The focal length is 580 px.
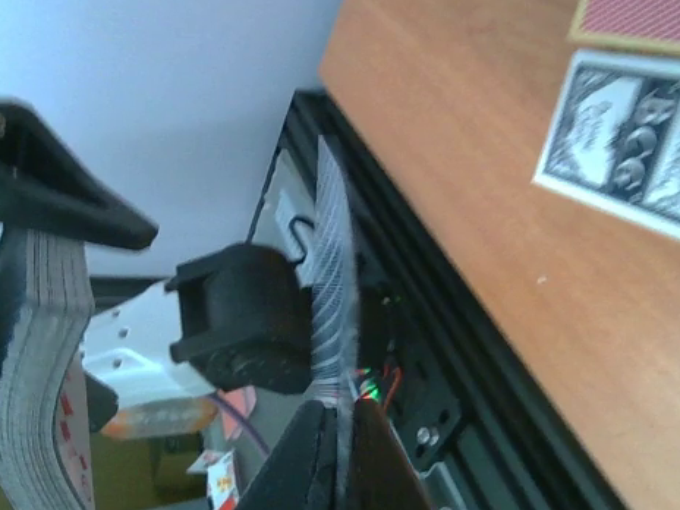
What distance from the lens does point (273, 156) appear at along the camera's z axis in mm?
658

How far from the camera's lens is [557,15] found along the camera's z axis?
0.970ft

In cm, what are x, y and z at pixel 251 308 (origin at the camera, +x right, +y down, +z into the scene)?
(-5.2, 3.1, 34.0)

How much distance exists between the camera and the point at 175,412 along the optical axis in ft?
2.459

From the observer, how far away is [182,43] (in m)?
0.542

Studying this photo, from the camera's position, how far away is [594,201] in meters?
0.250

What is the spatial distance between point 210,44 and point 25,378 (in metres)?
0.490

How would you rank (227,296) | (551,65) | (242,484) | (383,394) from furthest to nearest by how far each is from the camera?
(383,394) > (227,296) > (551,65) > (242,484)

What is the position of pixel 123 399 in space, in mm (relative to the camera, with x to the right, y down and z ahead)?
(-137, 91, 366)

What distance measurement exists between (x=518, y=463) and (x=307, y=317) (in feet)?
0.486

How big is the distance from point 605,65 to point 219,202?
0.509m

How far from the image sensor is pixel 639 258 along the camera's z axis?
0.825ft

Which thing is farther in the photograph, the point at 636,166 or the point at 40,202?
the point at 636,166

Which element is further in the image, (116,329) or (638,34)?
(116,329)

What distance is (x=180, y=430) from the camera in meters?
0.776

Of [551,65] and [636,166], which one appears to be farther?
[551,65]

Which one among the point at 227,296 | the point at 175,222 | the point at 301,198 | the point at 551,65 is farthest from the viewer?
the point at 175,222

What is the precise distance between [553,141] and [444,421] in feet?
0.608

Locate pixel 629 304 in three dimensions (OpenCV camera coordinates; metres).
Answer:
(0.129, 0.022, 0.256)

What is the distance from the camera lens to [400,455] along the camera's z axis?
7.3 centimetres

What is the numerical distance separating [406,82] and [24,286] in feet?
1.124

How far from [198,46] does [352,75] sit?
0.166 meters

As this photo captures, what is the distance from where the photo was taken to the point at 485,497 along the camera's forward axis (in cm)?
33.4
